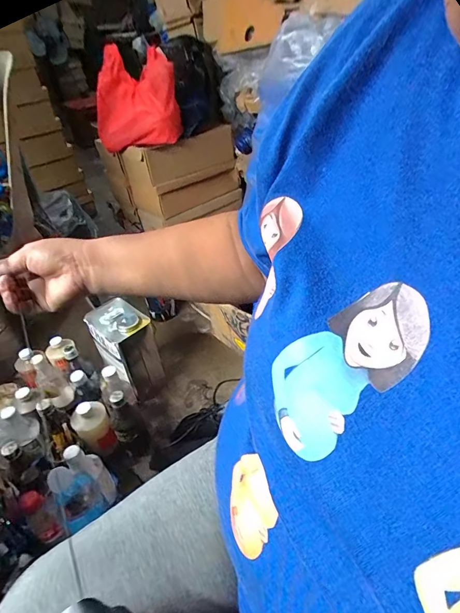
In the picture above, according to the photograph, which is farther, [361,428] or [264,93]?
[264,93]

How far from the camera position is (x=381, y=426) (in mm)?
146

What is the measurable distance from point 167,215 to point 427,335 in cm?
103.9

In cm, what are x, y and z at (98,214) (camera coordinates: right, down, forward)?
(-72.6, -51.1, 196.4)

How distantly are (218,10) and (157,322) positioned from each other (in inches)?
37.46

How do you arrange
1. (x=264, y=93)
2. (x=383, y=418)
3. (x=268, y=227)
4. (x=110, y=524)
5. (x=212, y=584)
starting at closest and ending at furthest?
(x=383, y=418) → (x=268, y=227) → (x=212, y=584) → (x=110, y=524) → (x=264, y=93)

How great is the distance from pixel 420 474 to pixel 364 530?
32 mm

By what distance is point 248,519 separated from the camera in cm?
21.4

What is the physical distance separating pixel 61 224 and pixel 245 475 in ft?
4.90

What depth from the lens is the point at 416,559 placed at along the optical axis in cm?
12.5

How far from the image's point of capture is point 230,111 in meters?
1.15

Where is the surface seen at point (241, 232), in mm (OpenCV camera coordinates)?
(12, -77, 370)

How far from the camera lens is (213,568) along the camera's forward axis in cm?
29.3

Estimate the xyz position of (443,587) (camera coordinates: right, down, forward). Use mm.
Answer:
(71, 94, 118)

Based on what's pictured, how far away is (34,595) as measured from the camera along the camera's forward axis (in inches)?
11.07

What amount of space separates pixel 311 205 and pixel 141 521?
298mm

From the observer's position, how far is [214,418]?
2.723 feet

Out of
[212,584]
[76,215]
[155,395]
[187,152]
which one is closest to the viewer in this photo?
[212,584]

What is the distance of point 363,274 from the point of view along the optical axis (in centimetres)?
17.6

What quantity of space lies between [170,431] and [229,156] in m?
0.87

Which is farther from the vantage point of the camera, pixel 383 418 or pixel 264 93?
pixel 264 93

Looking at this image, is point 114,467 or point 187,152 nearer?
point 114,467

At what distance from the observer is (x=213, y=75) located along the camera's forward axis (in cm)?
109.2
